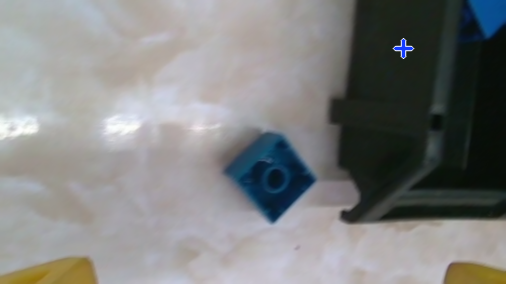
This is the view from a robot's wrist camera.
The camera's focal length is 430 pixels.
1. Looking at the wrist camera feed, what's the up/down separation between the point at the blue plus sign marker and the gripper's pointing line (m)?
0.020 up
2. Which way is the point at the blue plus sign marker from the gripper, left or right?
right
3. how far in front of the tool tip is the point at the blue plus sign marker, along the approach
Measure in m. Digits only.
0.119
